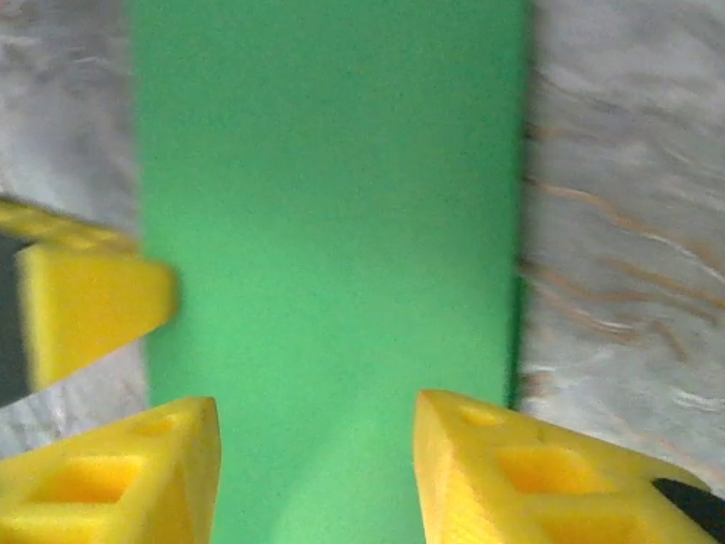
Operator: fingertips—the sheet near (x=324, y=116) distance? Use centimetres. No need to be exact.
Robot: 7
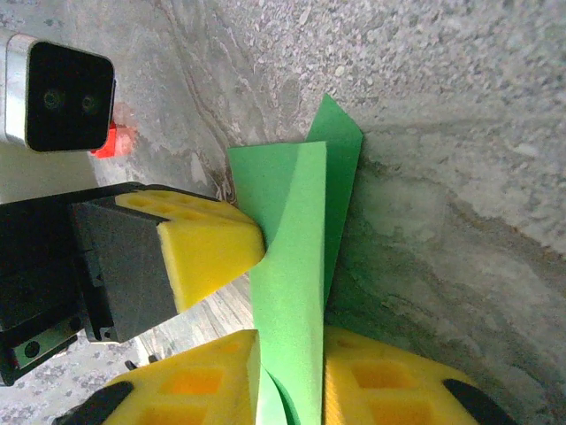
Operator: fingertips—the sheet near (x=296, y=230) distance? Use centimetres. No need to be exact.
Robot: 4
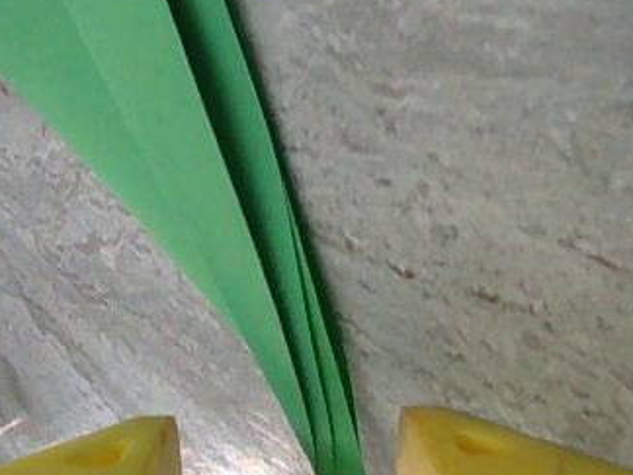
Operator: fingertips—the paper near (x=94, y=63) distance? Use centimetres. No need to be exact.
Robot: 6
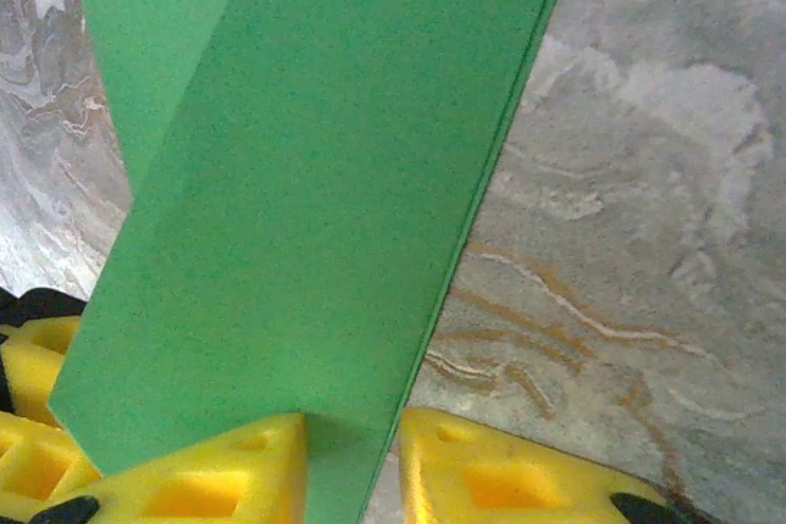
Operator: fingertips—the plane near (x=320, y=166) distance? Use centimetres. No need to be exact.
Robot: 5
